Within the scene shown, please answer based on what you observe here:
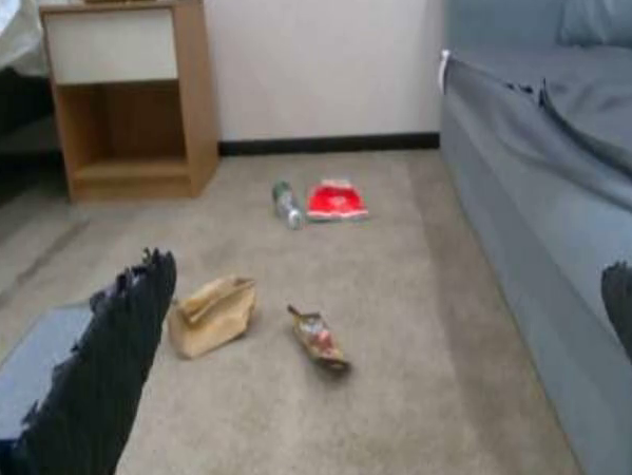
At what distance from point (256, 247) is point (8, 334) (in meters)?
0.543

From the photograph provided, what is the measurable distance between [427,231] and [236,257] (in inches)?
19.18

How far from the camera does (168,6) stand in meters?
1.487

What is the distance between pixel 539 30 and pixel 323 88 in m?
0.748

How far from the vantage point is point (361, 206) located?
4.670 ft

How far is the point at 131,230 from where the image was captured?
1.430 meters

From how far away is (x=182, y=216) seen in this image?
150.0 cm

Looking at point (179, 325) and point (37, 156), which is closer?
point (179, 325)

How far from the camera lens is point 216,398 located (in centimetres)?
82.3

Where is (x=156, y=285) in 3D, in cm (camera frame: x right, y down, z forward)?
(-3.8, 0.9, 12.5)

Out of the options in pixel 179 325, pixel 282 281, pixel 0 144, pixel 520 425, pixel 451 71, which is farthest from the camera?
pixel 0 144

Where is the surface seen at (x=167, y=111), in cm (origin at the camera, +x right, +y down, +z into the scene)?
(-52.5, -33.3, 186.9)

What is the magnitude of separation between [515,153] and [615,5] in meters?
0.782

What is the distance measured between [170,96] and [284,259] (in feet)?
2.835

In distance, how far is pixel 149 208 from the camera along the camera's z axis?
156.3cm

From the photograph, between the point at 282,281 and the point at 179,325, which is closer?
the point at 179,325

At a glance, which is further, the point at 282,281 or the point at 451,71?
the point at 451,71

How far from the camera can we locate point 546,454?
2.228 ft

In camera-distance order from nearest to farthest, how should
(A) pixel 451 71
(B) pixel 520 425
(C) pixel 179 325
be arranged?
(B) pixel 520 425 → (C) pixel 179 325 → (A) pixel 451 71

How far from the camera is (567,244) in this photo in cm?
62.5

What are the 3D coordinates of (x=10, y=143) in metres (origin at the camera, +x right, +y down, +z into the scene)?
(-1.156, -0.265, 2.008)

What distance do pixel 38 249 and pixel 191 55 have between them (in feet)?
2.052

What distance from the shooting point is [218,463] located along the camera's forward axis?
707 millimetres
